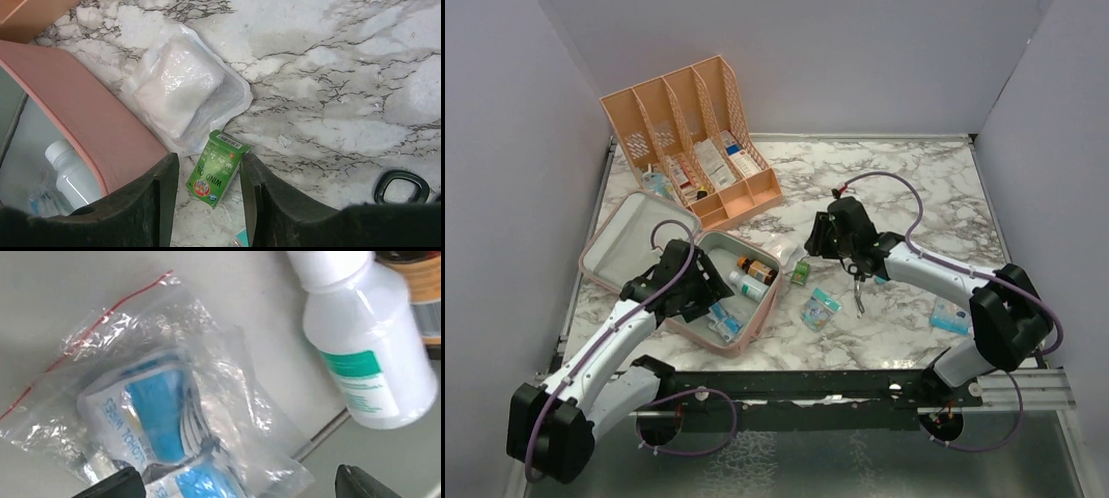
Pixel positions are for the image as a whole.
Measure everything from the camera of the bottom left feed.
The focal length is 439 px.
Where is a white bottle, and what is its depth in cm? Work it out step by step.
Position in the image: (362, 326)
Endpoints: (305, 336), (409, 302)
Span in the image = sqrt((409 - 305)^2 + (336 - 302)^2) = 109 px
Actual span: about 4.4 cm
Distance = focal length * actual span / span in the image = 439 * 4.4 / 109 = 17.7 cm
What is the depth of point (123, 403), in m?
0.16
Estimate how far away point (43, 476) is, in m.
0.19
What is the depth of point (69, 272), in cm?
15.0
